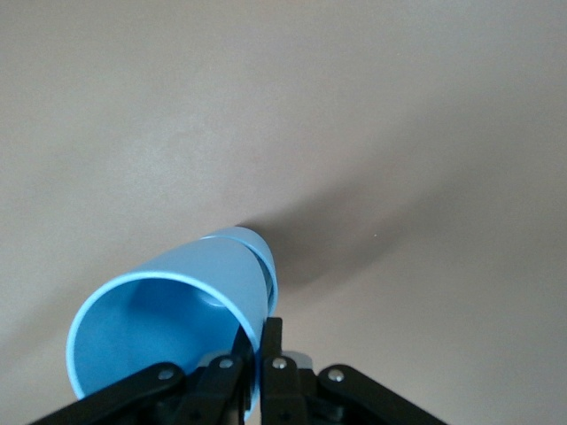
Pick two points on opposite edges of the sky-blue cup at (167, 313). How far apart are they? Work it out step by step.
Real span ≈ 6.7 cm
Opposite edges: (82, 305), (263, 323)
Span in the image = √((263 - 82)² + (323 - 305)²) = 182 px
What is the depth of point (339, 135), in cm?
32.4
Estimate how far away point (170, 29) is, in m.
0.31
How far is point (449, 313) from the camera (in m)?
0.35
